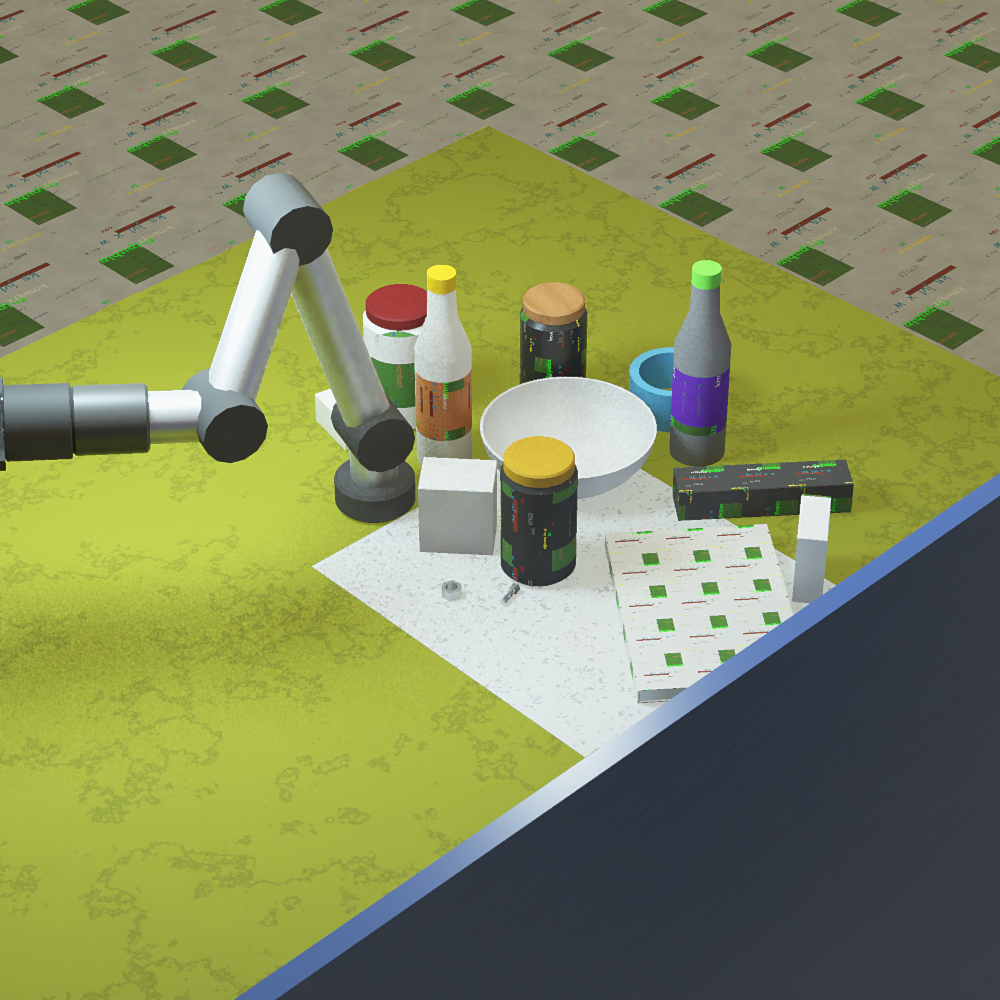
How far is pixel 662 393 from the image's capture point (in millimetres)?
2803

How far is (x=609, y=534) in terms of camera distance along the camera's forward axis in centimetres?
265.3

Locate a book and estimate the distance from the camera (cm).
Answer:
(692,600), 256.7 cm

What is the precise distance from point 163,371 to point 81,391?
50.4 cm

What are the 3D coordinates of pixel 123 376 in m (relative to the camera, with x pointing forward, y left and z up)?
(2.916, 0.424, 0.139)

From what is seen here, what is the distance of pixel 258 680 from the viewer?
2.496m

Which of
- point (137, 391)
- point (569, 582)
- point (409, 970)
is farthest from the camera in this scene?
point (569, 582)

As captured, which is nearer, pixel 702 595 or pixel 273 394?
pixel 702 595

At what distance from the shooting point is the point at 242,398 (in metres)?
2.434

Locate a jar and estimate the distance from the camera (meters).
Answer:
[538, 511], 2.546 meters

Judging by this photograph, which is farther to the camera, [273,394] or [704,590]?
[273,394]

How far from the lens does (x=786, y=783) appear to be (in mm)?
2191

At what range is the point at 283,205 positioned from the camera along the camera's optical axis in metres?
2.445

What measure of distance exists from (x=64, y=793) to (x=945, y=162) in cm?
326.4

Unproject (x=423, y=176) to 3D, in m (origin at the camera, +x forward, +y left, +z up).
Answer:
(3.277, 0.097, 0.410)

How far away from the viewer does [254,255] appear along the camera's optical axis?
8.071ft

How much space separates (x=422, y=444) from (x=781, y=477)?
15.09 inches

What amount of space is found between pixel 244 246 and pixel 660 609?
33.75 inches

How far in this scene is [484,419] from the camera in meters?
2.743
